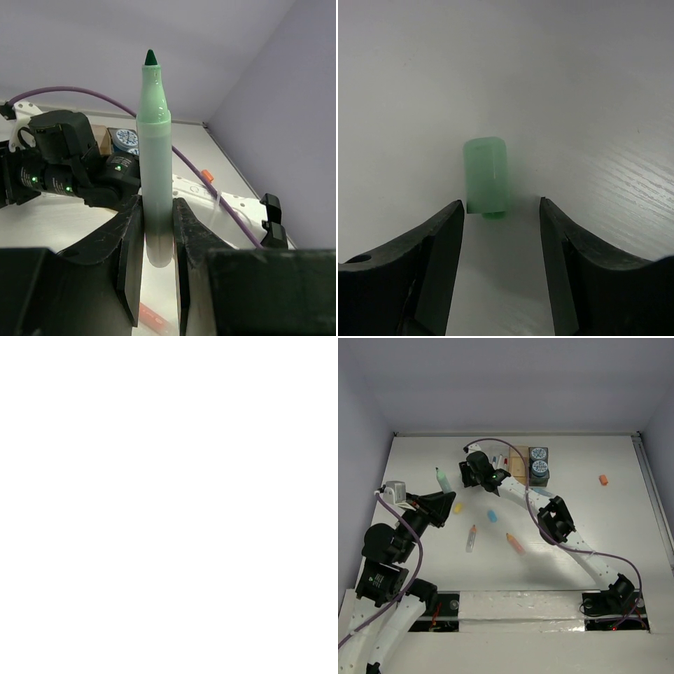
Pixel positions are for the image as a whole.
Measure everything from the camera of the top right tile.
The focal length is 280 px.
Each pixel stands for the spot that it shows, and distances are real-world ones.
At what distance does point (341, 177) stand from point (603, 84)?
0.174 meters

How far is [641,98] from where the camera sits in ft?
0.477

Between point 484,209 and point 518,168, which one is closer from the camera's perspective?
point 484,209

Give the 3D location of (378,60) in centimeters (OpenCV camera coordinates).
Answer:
(-8.6, -7.2, 18.7)

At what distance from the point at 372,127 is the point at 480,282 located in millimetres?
120

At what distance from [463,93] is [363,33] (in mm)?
90

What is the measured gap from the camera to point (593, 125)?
150 millimetres

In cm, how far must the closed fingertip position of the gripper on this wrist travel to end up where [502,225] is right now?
1.4

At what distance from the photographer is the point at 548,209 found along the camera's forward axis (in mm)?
125

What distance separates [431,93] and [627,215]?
0.135m

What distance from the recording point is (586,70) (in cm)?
15.4

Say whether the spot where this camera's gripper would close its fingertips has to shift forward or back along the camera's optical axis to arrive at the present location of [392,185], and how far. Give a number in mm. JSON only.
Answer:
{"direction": "forward", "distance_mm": 26}

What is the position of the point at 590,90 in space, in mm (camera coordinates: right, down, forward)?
(47, -43, 152)

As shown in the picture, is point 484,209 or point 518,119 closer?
point 484,209

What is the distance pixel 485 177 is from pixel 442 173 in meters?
0.041

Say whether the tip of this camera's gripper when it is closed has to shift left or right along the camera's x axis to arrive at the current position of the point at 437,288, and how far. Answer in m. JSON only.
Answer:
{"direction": "left", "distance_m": 0.022}

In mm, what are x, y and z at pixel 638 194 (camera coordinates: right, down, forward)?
(68, 14, 141)

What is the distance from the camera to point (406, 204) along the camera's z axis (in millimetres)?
171

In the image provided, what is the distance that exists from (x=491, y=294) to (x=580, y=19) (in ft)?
0.540

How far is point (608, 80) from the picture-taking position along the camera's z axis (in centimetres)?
15.1

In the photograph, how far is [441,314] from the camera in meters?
0.102

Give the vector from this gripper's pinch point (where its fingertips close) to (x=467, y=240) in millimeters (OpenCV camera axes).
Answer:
(-19, 22, 10)

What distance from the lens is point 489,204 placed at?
0.135 m

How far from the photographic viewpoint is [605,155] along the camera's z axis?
0.147m

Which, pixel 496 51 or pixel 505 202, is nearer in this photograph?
pixel 505 202
